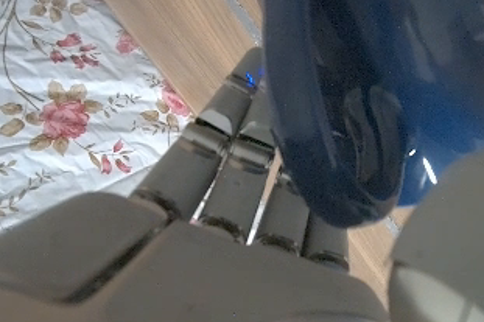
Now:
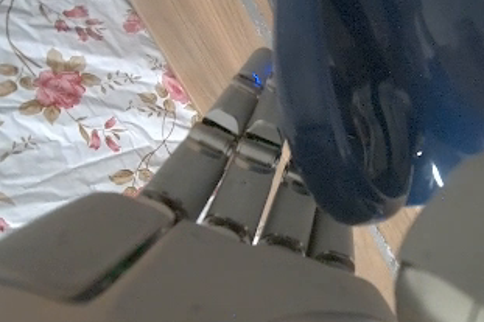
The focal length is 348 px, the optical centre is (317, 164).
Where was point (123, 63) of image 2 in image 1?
[122, 84]
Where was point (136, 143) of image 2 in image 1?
[145, 162]
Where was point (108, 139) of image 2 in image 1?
[118, 162]
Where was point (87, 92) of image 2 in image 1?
[92, 119]
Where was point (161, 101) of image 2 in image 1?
[163, 117]
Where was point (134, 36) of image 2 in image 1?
[129, 56]
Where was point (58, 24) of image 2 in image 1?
[53, 55]
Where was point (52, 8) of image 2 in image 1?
[45, 40]
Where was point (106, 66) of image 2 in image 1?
[106, 90]
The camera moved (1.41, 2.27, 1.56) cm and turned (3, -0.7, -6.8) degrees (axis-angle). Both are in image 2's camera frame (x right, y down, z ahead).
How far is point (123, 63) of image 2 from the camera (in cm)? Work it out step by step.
Match in image 1: (122, 84)
Lens distortion: small, but non-square pixels can throw off triangulation
Estimated depth ≈ 52.0 cm
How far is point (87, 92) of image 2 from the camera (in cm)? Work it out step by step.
Match in image 1: (92, 119)
Lens distortion: small, but non-square pixels can throw off triangulation
Estimated depth ≈ 49.0 cm
